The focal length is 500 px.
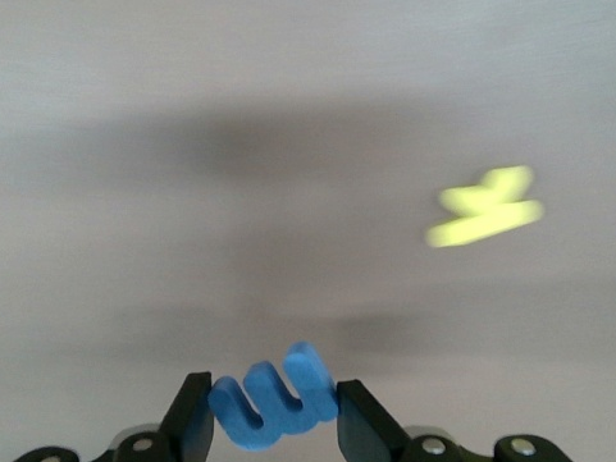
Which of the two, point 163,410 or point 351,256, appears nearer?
point 351,256

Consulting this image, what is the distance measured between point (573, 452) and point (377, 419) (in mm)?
138

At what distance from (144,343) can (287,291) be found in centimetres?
7.3

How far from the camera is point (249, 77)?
0.18m

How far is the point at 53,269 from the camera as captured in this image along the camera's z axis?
22.1cm

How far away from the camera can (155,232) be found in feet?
0.69

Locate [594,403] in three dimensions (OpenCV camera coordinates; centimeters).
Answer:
(11.8, 7.1, 20.4)

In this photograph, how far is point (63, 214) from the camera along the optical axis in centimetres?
21.3

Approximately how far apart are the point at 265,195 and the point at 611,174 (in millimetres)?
129

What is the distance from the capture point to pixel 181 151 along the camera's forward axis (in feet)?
0.65

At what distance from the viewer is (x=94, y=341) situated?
0.23 metres

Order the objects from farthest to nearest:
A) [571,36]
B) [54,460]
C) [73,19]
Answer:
1. [73,19]
2. [571,36]
3. [54,460]

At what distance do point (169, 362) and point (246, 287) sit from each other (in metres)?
0.05

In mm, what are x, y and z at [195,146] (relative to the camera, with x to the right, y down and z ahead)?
(-45, -34, 196)

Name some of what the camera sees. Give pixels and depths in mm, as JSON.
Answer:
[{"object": "blue letter", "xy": [273, 402], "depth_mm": 144}]

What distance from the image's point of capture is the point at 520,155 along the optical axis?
0.18 meters

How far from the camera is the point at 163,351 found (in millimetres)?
226

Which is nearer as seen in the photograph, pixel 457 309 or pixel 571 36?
pixel 571 36
